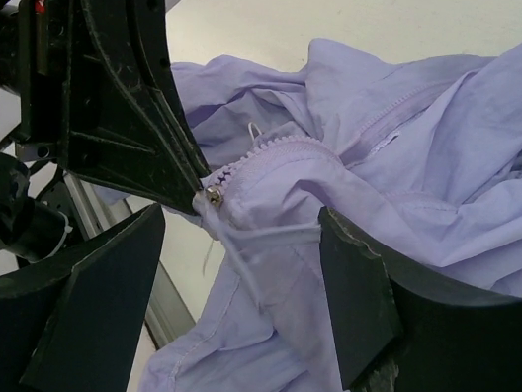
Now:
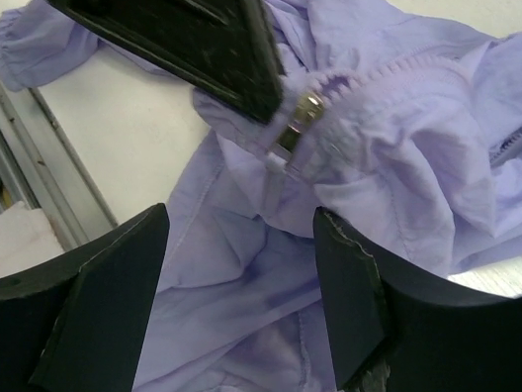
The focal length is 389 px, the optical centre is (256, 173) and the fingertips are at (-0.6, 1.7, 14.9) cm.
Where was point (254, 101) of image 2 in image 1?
[183, 202]
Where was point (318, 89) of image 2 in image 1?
[217, 182]
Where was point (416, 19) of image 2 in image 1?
[403, 68]
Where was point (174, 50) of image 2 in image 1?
[135, 179]
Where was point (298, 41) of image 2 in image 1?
[300, 115]
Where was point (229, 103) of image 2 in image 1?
[173, 206]
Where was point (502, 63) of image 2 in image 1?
[483, 91]
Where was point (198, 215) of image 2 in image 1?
[238, 287]
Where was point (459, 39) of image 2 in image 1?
[455, 72]
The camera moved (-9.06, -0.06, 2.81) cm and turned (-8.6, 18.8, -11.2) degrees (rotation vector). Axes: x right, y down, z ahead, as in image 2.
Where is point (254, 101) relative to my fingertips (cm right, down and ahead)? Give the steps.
Match in image 1: (183, 202)
Lens distortion: small
Corrected for the turn = (183, 202) rotated by (8.6, -18.8, 11.2) degrees = (38, 113)
Disparity in x = 38 - 254 = -216 px
Pixels from centre = 38 - 256 = -218 px
Depth = (focal length × move right - pixels from centre × move ahead) / disparity = (389 × (-9.06) - (-218) × 2.81) / (-216) = (-3524.34 - (-612.58)) / (-216) = -2911.76 / (-216) = 13.5 cm
Right of the camera = (x - centre x) × depth / focal length = (254 - 256) × 13.5 / 389 = -0.1 cm
Down from the camera = (y - centre y) × depth / focal length = (101 - 173) × 13.5 / 389 = -2.5 cm
From the fingertips = (right, down, depth) - fingertips = (-0.1, -2.5, 13.5) - (-0.6, 1.7, 14.9) = (0.5, -4.2, -1.4) cm
If I closed now, would that point be between the fingertips? no
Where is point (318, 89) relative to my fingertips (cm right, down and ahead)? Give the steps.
Match in image 1: (217, 182)
Lens distortion: small
Corrected for the turn = (217, 182) rotated by (8.6, -18.8, 11.2) degrees = (83, 99)
Disparity in x = 83 - 318 = -235 px
Pixels from centre = 83 - 256 = -173 px
Depth = (focal length × move right - pixels from centre × move ahead) / disparity = (389 × (-9.06) - (-173) × 2.81) / (-235) = (-3524.34 - (-486.13)) / (-235) = -3038.21 / (-235) = 12.9 cm
Right of the camera = (x - centre x) × depth / focal length = (318 - 256) × 12.9 / 389 = 2.1 cm
Down from the camera = (y - centre y) × depth / focal length = (89 - 173) × 12.9 / 389 = -2.8 cm
From the fingertips = (right, down, depth) - fingertips = (2.1, -2.8, 12.9) - (-0.6, 1.7, 14.9) = (2.7, -4.5, -2.0) cm
If I closed now, would that point be between the fingertips? no
